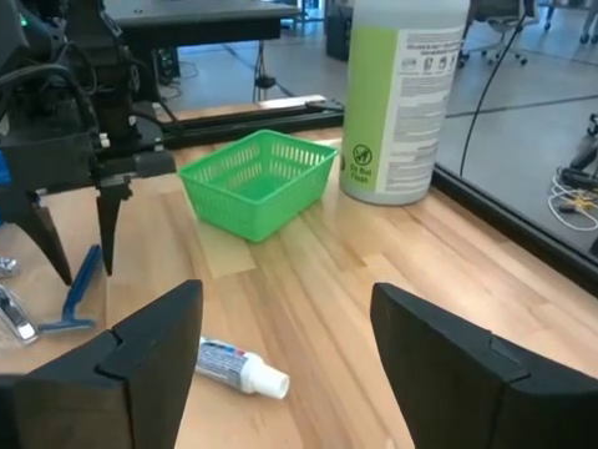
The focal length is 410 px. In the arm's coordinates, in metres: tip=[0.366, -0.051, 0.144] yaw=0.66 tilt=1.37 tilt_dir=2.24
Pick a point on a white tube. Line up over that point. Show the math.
White tube: pixel (231, 366)
Where the gripper would land: below the picture
Offset right in the picture ≈ -0.031 m
Offset up in the picture ≈ 0.089 m
Picture right, in the arm's axes = (cos(yaw), sin(yaw)) = (cos(0.66), sin(0.66)) = (0.790, 0.613)
Picture up, in the arm's axes = (-sin(yaw), cos(yaw)) = (-0.613, 0.790)
Move = offset right × picture right + offset up × picture up = -0.031 × (0.790, 0.613) + 0.089 × (-0.613, 0.790) = (-0.079, 0.051) m
New position = tip + move = (0.366, -0.051) + (-0.079, 0.051) = (0.287, 0.000) m
Distance to move = √((-0.079)² + 0.051²) = 0.094 m
Lined up before moving (within 0.02 m)? 0.094 ≥ 0.02, so no
